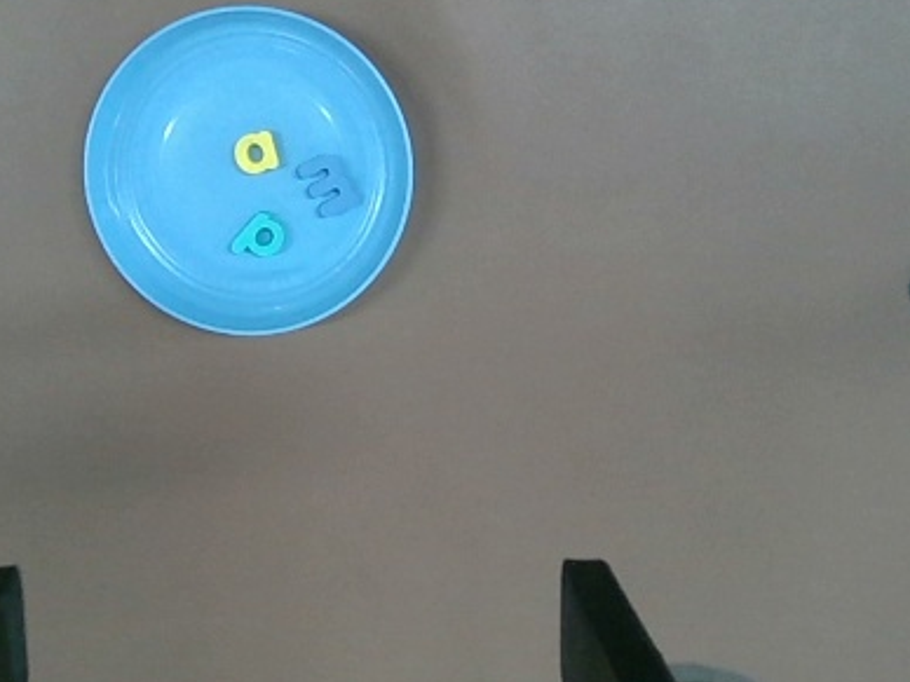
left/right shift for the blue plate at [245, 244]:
6 cm left
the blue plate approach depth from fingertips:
41 cm
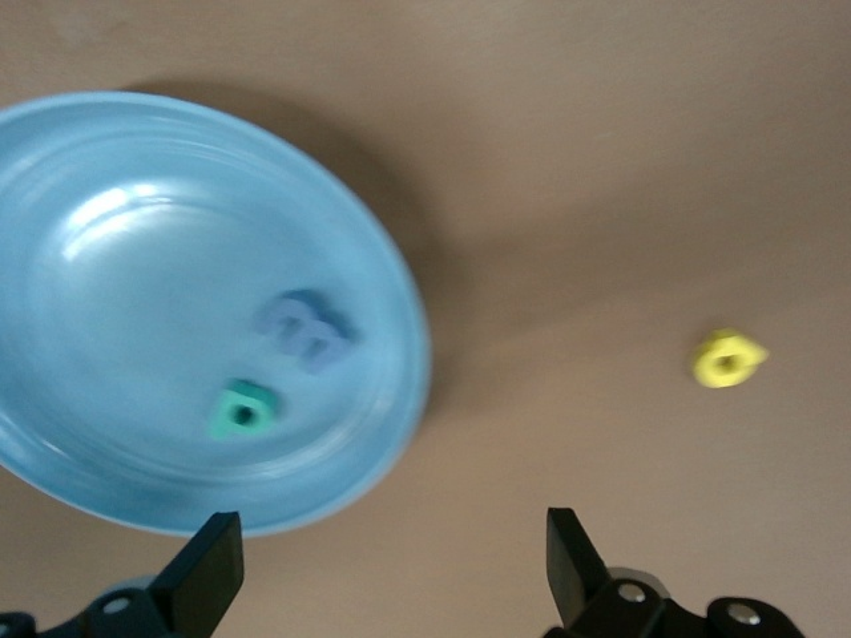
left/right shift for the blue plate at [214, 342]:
8 cm left
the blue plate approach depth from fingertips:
6 cm
